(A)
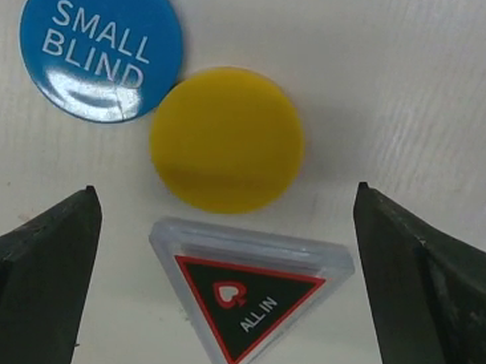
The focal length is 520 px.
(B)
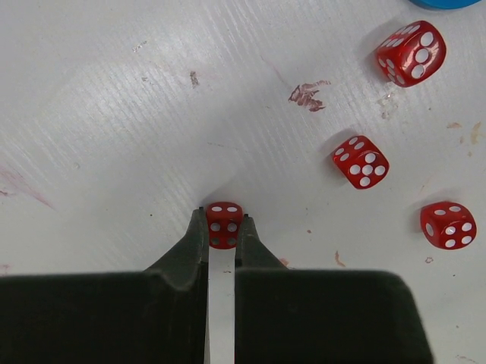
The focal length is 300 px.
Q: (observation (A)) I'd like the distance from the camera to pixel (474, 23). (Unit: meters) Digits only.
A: 0.153
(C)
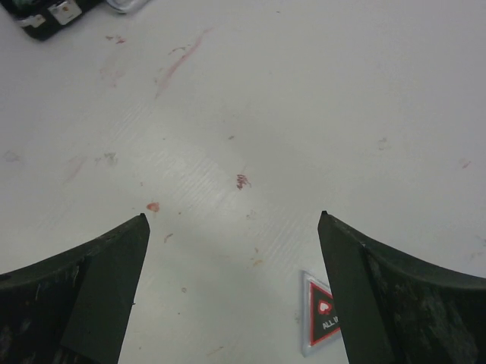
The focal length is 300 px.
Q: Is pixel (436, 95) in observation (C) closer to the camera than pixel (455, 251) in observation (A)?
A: No
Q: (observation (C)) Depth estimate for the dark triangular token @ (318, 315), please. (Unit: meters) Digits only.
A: 0.259
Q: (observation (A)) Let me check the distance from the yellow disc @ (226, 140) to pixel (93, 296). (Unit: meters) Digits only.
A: 0.084
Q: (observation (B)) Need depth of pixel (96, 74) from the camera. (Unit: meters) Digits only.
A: 0.124
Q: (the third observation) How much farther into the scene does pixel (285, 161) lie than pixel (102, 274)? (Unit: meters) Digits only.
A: 0.206
